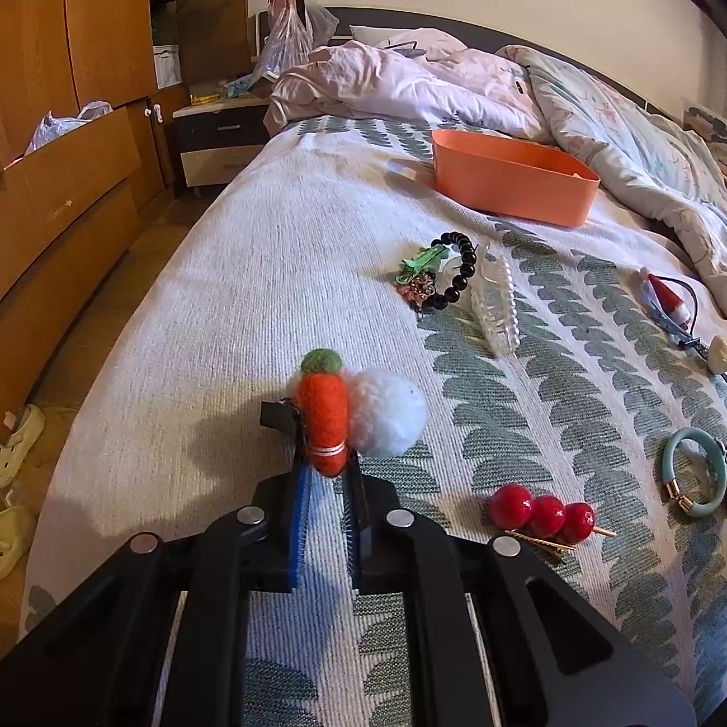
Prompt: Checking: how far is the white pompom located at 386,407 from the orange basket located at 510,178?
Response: 12.3 in

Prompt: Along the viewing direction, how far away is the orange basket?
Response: 10.7 in

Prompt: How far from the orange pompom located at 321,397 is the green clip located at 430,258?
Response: 6.9 in

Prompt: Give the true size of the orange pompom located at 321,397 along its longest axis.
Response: 1.2 in

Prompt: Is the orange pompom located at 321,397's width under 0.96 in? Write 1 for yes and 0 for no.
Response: 1

